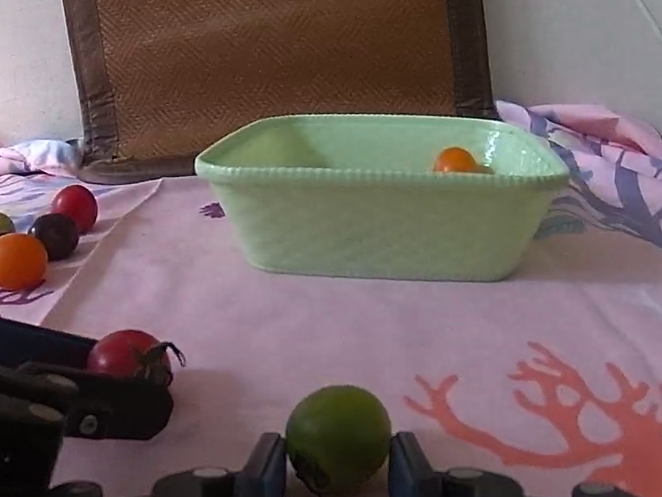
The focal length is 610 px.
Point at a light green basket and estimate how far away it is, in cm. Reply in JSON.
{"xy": [317, 193], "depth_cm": 24.7}
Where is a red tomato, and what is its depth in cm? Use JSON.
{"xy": [75, 200], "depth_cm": 33.1}
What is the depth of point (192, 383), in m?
0.204
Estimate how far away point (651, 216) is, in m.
0.360
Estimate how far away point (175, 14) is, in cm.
49.1
